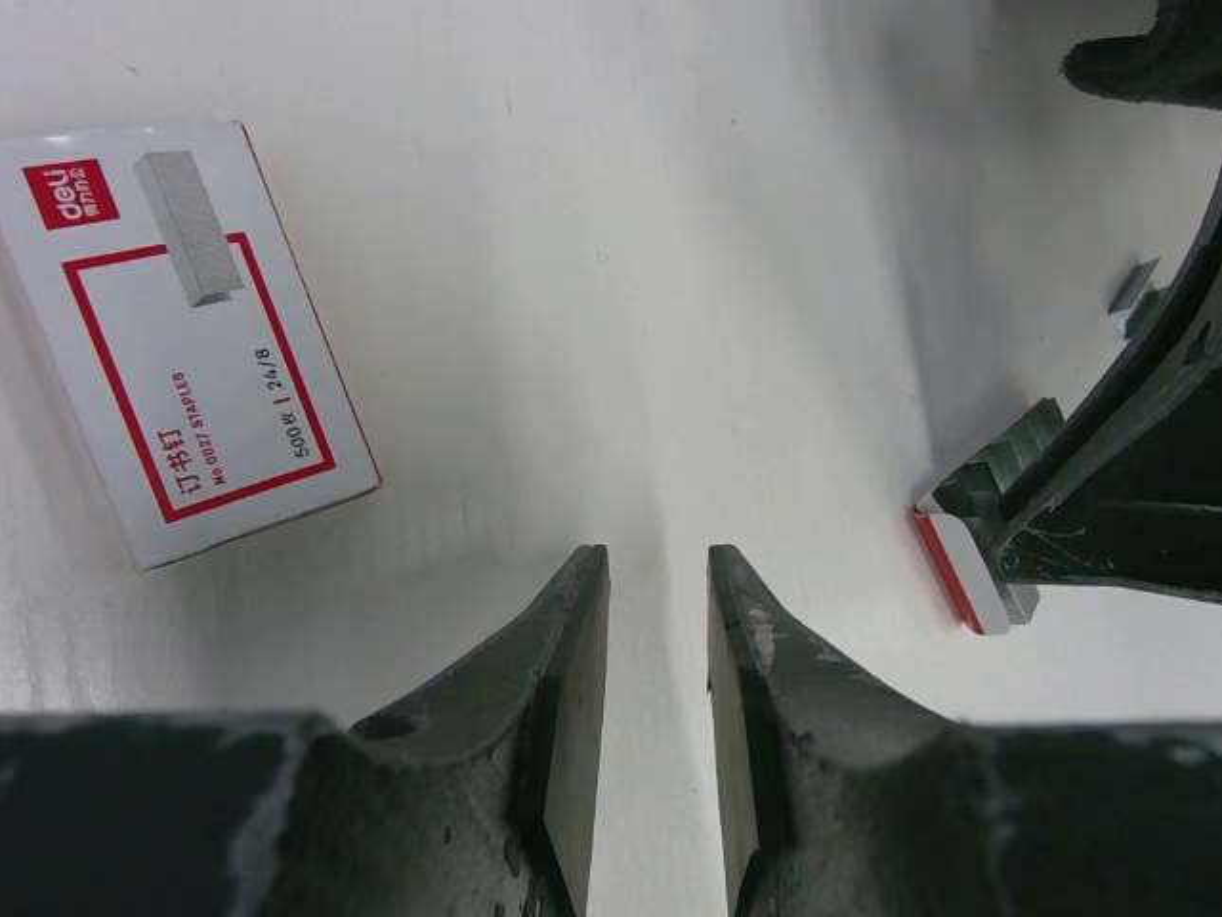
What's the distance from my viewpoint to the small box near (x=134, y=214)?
13.0 cm
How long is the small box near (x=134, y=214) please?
6.7 cm
